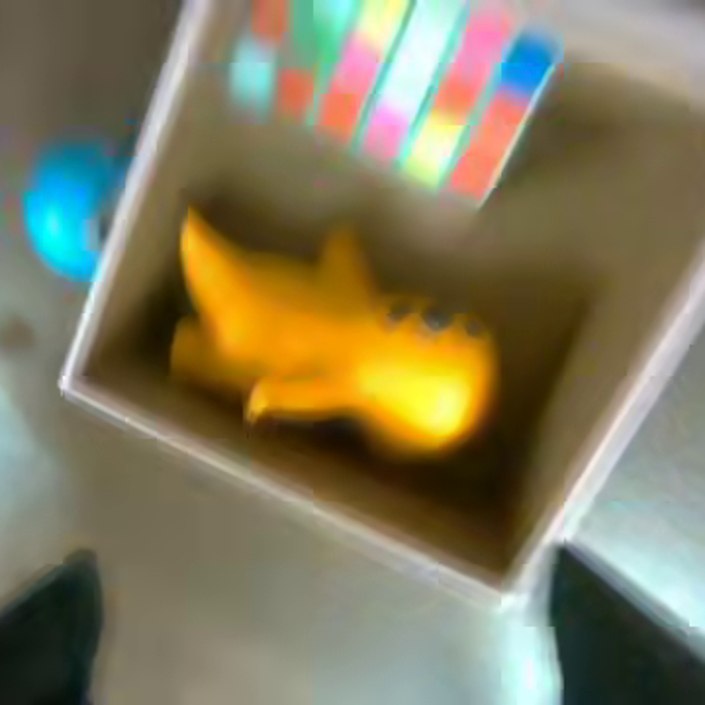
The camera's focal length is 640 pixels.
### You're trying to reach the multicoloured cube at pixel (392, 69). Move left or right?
right

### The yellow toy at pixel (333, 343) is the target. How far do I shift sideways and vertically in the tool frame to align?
0.9cm to the right / 3.0cm down

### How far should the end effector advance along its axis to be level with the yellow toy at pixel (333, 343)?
15.7cm

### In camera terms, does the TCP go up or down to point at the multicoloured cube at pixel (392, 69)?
up

